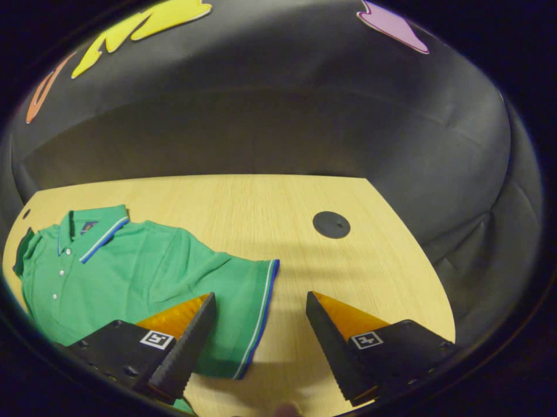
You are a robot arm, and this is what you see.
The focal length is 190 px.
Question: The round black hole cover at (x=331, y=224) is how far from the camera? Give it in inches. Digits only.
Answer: 9.5

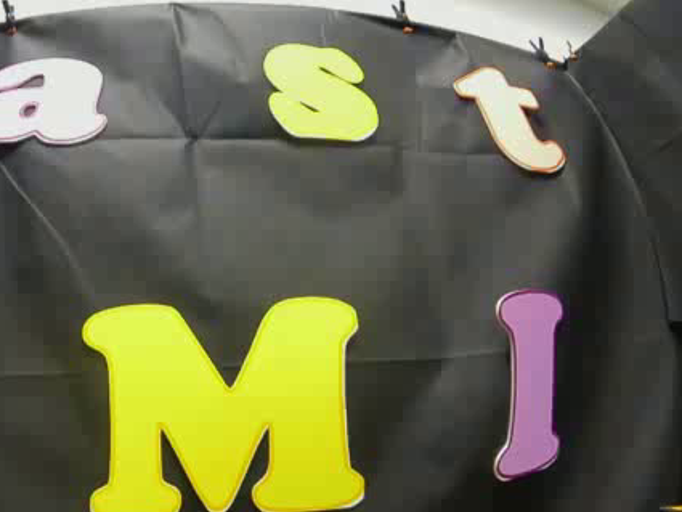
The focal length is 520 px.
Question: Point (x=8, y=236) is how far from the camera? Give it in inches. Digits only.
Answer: 22.6

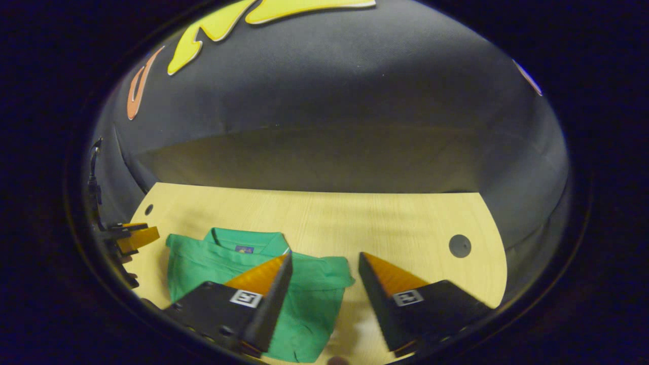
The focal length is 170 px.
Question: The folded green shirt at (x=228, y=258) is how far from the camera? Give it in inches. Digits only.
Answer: 8.3

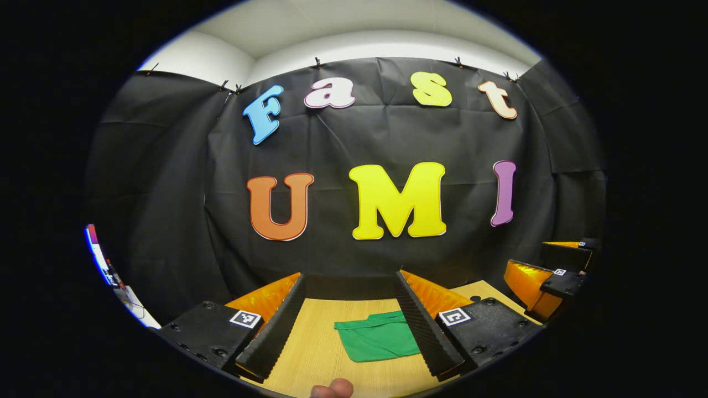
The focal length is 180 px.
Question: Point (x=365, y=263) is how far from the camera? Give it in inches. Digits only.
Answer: 22.7

